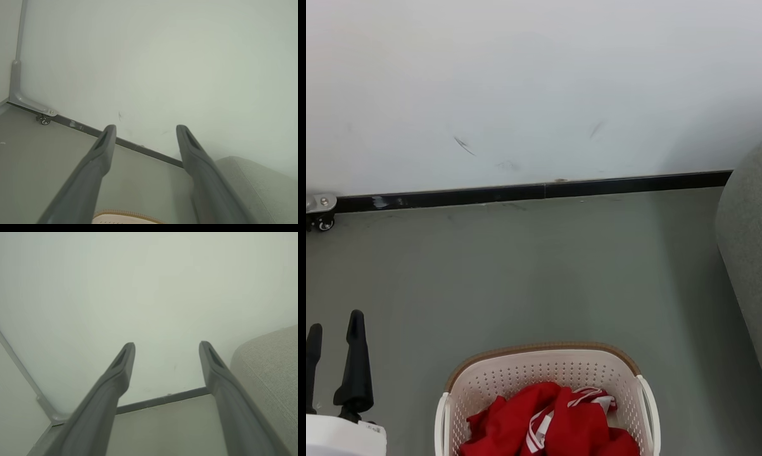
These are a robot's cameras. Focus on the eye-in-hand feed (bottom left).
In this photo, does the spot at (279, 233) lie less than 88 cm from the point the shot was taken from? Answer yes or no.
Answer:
Yes.
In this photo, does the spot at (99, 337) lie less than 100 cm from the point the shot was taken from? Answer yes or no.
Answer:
Yes.
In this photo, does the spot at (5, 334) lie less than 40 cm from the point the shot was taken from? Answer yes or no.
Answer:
No.
